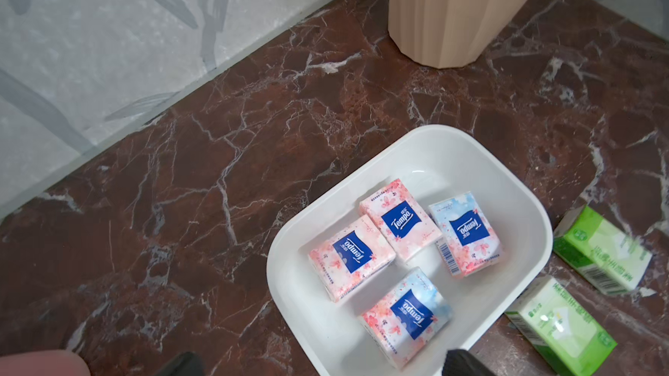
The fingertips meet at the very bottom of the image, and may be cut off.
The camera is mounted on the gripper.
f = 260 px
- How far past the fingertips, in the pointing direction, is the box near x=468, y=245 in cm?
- 15.5 cm.
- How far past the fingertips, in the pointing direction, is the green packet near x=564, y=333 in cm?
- 10.1 cm.
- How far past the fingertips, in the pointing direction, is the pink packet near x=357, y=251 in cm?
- 15.0 cm.
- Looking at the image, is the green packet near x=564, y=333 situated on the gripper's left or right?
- Right.
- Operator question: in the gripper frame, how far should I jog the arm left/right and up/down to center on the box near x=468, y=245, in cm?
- Right 14.8 cm; down 5.0 cm.
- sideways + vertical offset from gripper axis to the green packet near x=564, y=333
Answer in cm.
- Right 22.2 cm; down 10.4 cm.
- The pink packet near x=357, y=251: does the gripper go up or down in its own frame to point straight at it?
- Down.
